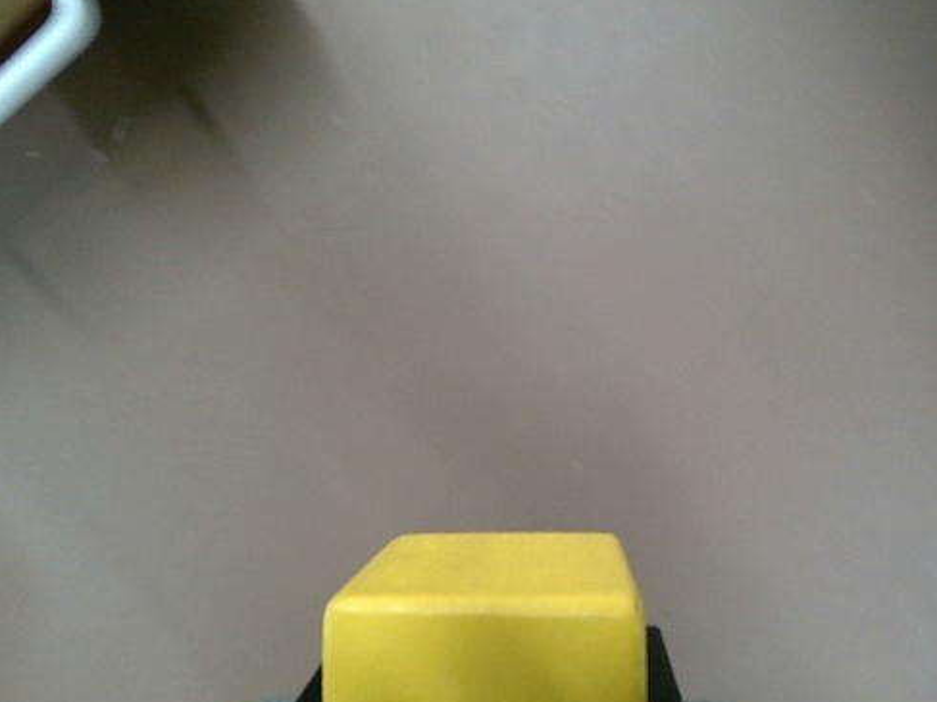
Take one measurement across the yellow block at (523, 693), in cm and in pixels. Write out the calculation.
Physical size: about 5.1 cm
Edge pixels: (324, 693), (645, 693)
Size in pixels = 645 - 324 = 321 px
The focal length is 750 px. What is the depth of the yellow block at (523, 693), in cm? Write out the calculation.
Distance from the camera = focal length * physical size / size in pixels = 750 * 5.1 / 321 = 11.9 cm
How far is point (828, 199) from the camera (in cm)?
47.4
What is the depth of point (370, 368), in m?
0.516
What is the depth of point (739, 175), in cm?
47.6
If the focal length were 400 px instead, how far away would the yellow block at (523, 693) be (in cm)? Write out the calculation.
Distance from the camera = focal length * physical size / size in pixels = 400 * 5.1 / 321 = 6.4 cm
